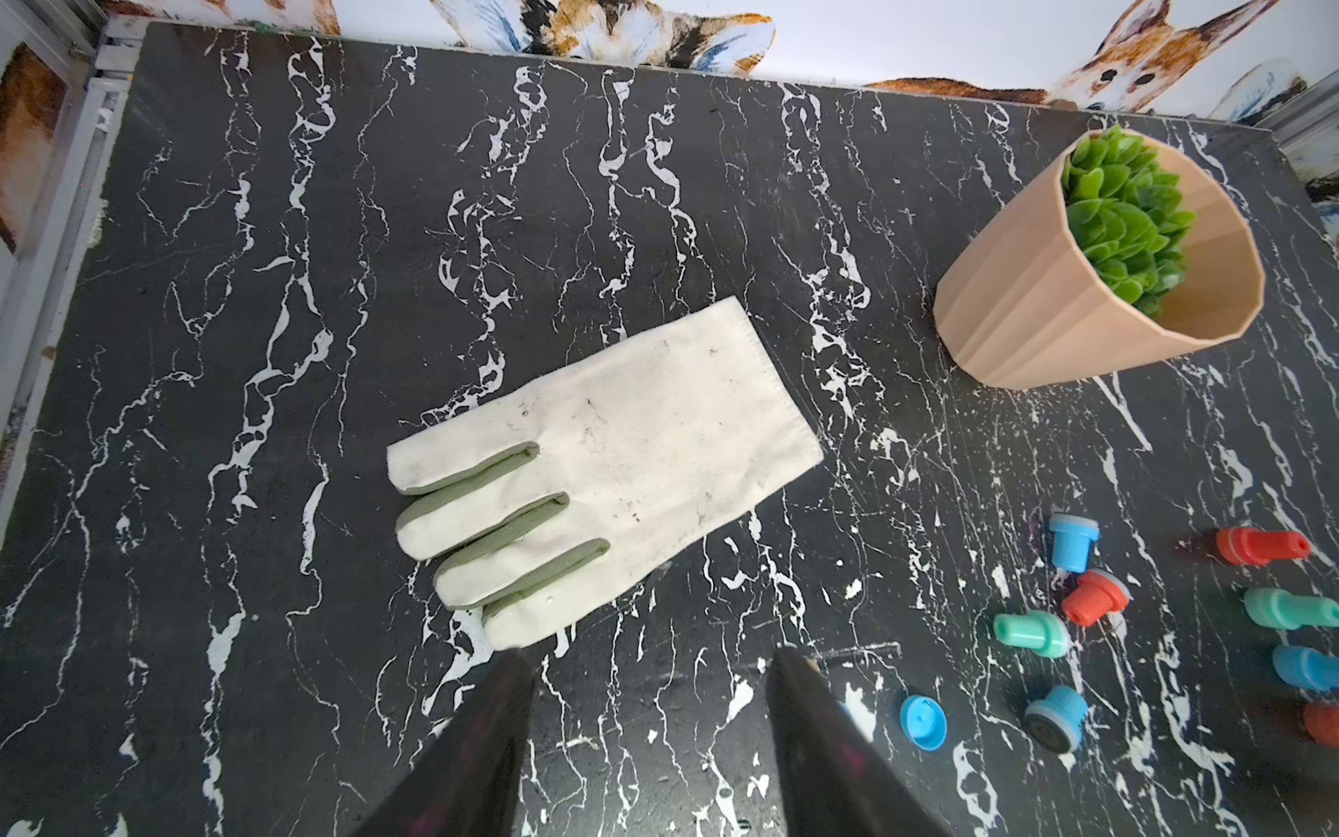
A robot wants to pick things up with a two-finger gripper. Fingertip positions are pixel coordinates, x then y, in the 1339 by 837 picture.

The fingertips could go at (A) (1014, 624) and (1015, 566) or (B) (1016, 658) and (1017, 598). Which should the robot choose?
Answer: B

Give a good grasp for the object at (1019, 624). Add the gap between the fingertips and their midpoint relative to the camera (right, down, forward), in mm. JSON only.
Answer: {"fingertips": [[1014, 591], [1020, 669]], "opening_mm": 45, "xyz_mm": [242, 138, 312]}

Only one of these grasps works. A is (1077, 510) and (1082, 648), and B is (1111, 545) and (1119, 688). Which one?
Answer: A

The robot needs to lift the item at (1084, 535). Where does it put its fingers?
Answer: [[1061, 507], [1090, 636]]

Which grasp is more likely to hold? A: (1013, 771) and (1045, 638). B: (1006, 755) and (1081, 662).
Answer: B

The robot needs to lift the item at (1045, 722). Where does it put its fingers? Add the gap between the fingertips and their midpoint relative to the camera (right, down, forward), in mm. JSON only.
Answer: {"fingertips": [[1008, 757], [1087, 670]], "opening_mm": 84, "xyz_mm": [254, 182, 300]}

